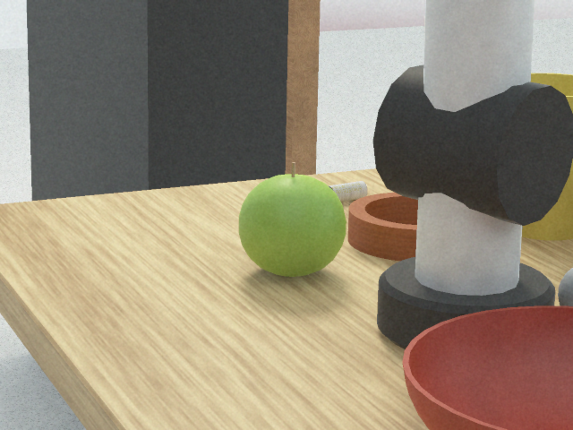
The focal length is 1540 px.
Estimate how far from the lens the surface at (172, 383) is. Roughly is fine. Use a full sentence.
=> The surface at (172, 383) is at a depth of 87 cm.
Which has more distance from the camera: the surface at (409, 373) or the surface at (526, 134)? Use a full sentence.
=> Of the two, the surface at (526, 134) and the surface at (409, 373), the farther is the surface at (526, 134).
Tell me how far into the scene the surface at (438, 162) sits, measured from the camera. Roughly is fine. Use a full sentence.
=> The camera sees the surface at (438, 162) at a depth of 89 cm.
